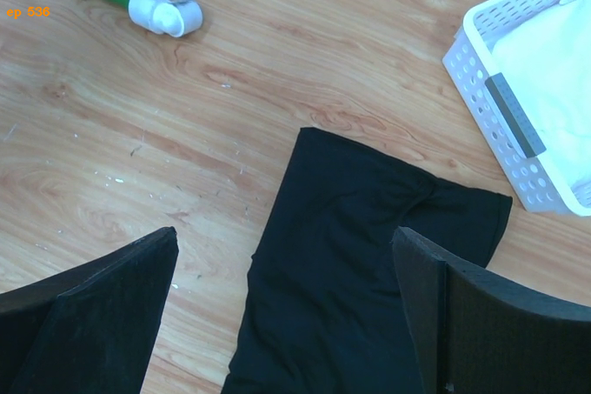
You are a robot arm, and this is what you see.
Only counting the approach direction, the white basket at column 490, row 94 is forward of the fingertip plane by 20.4 centimeters.
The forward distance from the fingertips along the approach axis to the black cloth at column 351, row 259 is 10.0 centimeters.
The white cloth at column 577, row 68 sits 37.8 centimeters from the gripper's fingertips.
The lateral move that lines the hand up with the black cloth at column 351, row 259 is 5.6 centimeters to the right.
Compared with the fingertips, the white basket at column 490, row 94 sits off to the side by 18.0 centimeters to the right.
